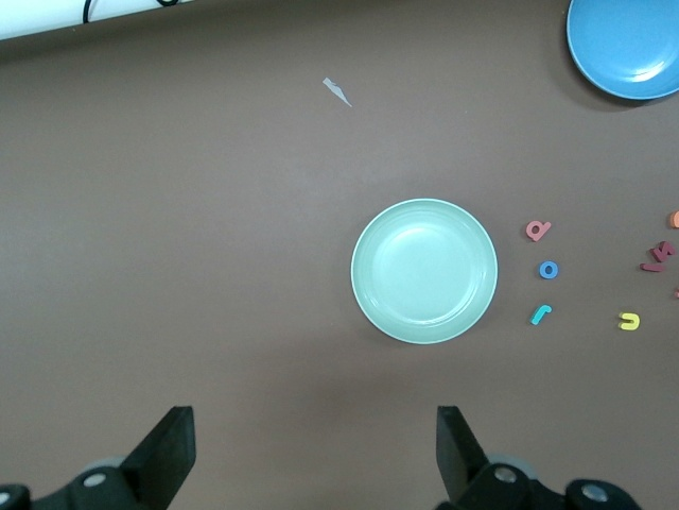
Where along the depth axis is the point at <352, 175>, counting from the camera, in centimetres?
Roughly 57.7 centimetres from the viewpoint.
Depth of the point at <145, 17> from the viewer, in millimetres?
It's 576 millimetres away.
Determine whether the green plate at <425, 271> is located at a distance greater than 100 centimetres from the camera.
Nope
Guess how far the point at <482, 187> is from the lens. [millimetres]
The depth is 572 millimetres.
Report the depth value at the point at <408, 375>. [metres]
Roughly 0.589 metres.
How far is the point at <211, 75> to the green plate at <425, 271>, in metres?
Looks like 0.408 metres.
